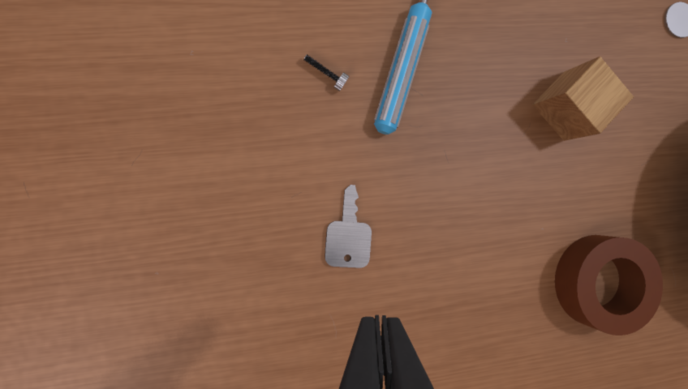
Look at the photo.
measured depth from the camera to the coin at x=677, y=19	271 mm
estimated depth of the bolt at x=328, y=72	229 mm
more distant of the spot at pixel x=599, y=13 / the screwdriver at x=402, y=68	the spot at pixel x=599, y=13
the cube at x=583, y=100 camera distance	228 mm
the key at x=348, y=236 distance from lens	233 mm
